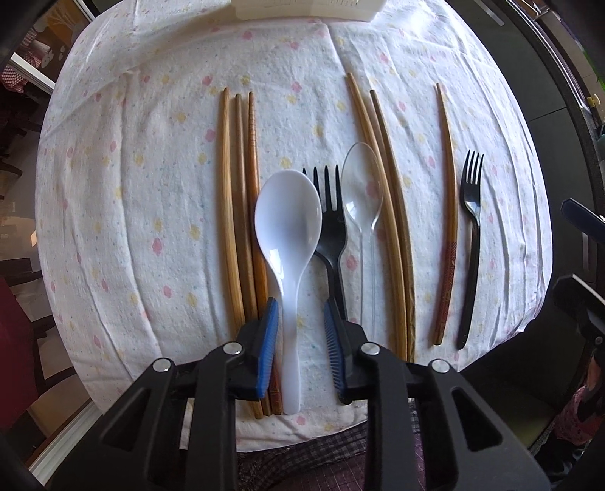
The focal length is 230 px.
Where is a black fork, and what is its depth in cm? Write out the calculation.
Position in the image: (332, 239)
Opposite edges: (318, 242), (346, 242)
Span in pixels = 346 - 318 = 28 px
Real span ≈ 1.7 cm
Depth = focal length · real span / span in pixels = 230 · 1.7 / 28 = 14.0 cm
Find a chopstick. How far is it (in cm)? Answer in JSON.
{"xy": [450, 171], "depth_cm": 14.7}
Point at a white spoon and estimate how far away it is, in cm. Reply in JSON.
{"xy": [288, 205], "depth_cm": 12.9}
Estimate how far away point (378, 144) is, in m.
0.142
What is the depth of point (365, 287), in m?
0.146
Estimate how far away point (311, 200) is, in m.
0.129
